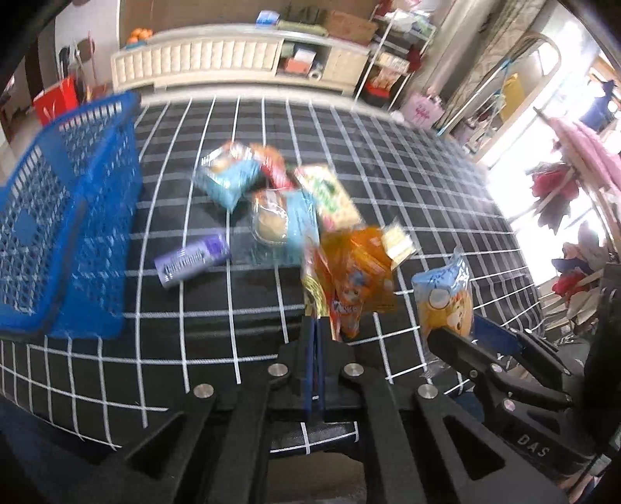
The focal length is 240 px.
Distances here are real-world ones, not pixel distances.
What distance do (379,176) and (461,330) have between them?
11.76 inches

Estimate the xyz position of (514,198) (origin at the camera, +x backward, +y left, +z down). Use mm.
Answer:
(-1265, -1496, -464)

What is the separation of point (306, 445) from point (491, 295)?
0.352 metres

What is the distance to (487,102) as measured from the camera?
1420 millimetres

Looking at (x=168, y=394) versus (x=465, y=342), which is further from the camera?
(x=168, y=394)

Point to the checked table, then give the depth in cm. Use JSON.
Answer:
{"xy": [233, 302], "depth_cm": 21.2}

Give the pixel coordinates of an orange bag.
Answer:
[357, 271]

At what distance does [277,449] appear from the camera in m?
0.158

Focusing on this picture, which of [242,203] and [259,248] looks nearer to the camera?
[259,248]

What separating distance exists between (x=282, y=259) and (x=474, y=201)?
44.5 centimetres

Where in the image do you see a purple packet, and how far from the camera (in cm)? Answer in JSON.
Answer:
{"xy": [190, 260], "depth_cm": 19.9}

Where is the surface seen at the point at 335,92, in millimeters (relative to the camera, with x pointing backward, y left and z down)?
(-1372, -151, -1188)

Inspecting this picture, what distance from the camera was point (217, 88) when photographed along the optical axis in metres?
1.090

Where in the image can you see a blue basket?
(58, 233)

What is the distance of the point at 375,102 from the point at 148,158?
1617 millimetres

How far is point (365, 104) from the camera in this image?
1.389 metres

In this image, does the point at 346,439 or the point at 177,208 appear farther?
the point at 177,208

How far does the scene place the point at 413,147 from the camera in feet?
1.453

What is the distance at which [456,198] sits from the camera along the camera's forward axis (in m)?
0.400

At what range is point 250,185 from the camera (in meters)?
0.255

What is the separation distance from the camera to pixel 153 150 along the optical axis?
0.268 m

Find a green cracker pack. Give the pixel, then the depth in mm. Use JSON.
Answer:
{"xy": [330, 194], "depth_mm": 287}
